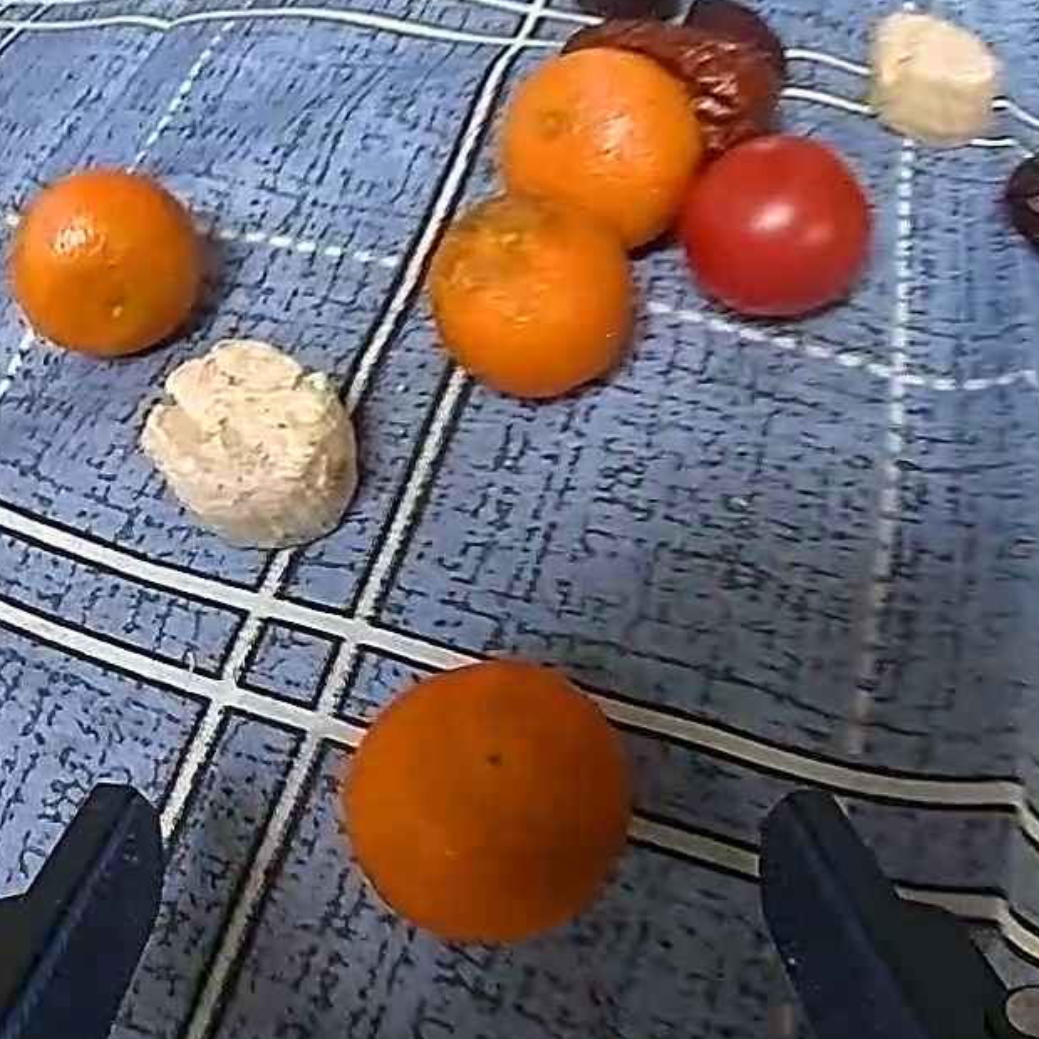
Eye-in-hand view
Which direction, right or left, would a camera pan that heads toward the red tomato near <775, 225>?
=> right
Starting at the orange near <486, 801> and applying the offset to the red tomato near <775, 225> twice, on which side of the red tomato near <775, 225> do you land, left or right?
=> right
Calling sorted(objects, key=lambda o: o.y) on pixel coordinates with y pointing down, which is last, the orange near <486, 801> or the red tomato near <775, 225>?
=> the orange
